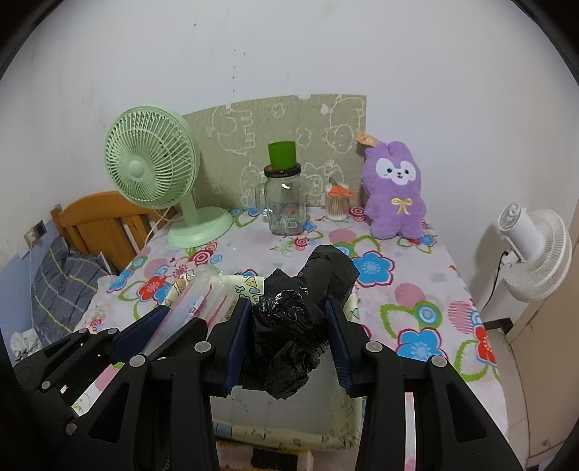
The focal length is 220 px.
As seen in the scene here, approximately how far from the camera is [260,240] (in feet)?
1.53

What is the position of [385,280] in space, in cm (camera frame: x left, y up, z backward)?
(-15.8, -5.2, -33.5)

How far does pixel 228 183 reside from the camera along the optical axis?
56.9cm

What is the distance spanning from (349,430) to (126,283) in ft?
1.56

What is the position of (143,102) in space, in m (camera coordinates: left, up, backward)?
(0.411, 0.415, -0.431)

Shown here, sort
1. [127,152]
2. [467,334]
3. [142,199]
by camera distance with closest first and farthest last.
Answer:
[467,334] < [127,152] < [142,199]

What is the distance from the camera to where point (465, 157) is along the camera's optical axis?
41.0cm

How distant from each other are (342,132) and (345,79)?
0.13 metres

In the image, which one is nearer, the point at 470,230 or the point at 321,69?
the point at 321,69

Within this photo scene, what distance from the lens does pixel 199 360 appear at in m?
0.07

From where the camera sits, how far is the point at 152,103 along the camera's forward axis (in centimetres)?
43.5

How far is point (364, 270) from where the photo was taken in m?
0.36

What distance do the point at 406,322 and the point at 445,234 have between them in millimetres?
448

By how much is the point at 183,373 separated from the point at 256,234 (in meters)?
0.43

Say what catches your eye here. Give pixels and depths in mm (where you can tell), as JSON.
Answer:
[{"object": "purple plush rabbit", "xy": [394, 192], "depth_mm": 393}, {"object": "floral tablecloth", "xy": [415, 289], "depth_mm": 310}, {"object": "crumpled black plastic bag", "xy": [290, 325], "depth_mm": 97}, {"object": "pale yellow cartoon-print fabric box", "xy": [275, 405], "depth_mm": 195}, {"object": "white fan", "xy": [532, 253]}]

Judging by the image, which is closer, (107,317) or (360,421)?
(360,421)

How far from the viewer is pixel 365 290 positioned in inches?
12.78

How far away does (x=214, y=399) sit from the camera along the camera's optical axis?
20.2 cm
